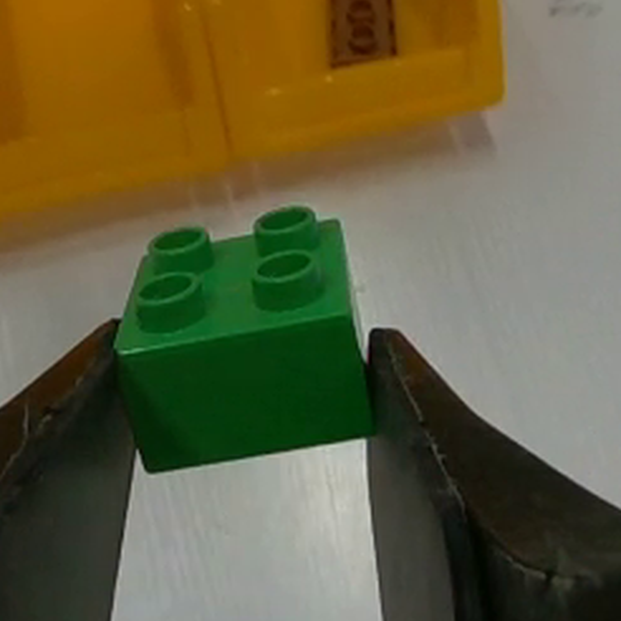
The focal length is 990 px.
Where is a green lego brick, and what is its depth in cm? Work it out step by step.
Location: (241, 339)
Endpoints: (120, 357), (354, 317)
Size in pixels = sqrt((354 - 120)^2 + (357 - 317)^2) = 237 px
True size ≈ 3.0 cm
Distance from the camera = focal length * true size / size in pixels = 990 * 3.0 / 237 = 12.5 cm
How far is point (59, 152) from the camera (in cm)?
40.3
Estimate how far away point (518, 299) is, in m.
0.415
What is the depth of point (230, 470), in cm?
38.7
